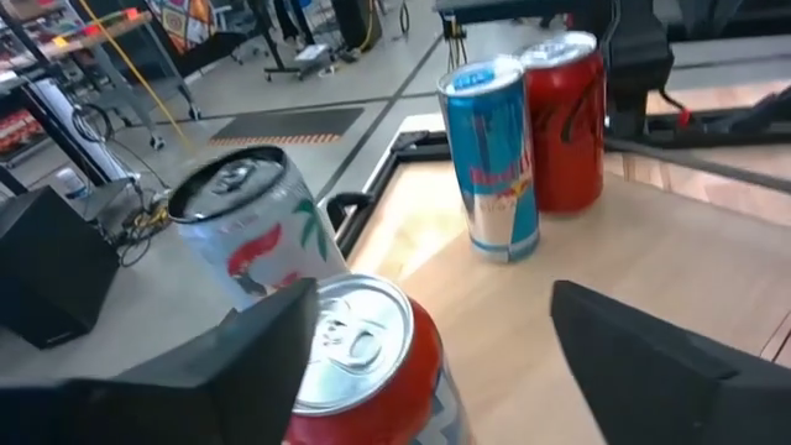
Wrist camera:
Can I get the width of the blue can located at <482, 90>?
approx. 4.6 centimeters

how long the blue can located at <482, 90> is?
approx. 13.7 centimeters

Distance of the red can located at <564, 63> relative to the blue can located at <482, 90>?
approx. 6.8 centimeters

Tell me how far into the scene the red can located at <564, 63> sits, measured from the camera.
approx. 24.5 centimeters

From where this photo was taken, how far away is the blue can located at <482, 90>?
approx. 21.7 centimeters

